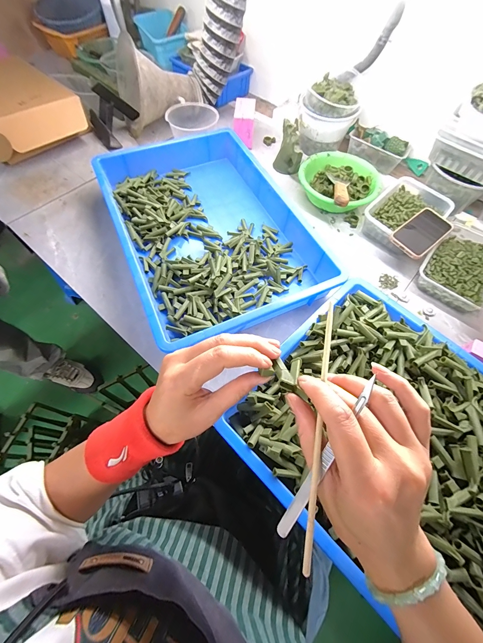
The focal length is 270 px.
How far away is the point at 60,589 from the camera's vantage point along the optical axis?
0.21 metres

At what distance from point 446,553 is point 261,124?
1.10 metres

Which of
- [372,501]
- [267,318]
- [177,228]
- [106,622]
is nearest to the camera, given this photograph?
[372,501]

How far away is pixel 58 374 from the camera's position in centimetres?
112.9

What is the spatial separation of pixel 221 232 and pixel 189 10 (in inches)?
36.60

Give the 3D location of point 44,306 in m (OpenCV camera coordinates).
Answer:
(-0.991, -0.074, 1.362)

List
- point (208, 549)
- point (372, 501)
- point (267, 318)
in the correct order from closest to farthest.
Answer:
point (372, 501), point (208, 549), point (267, 318)

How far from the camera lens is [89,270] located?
1.934 feet

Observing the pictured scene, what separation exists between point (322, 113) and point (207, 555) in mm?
948

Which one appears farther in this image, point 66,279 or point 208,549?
point 66,279

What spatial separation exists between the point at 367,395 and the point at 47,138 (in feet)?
3.23

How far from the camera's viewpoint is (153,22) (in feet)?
3.15

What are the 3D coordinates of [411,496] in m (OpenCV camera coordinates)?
(0.105, 0.108, 0.166)

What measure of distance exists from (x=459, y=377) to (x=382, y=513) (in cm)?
33.9

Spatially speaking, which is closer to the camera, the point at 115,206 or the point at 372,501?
the point at 372,501

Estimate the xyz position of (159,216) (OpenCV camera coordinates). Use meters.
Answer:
(-0.189, -0.243, 0.625)

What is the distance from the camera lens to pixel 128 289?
56.9 centimetres

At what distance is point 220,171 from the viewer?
77.4 cm

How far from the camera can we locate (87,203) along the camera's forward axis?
680 millimetres

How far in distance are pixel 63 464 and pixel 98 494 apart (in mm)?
51

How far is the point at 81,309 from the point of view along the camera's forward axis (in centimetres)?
138.6

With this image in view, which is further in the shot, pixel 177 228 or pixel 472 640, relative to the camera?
pixel 177 228

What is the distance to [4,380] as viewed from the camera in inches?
46.08
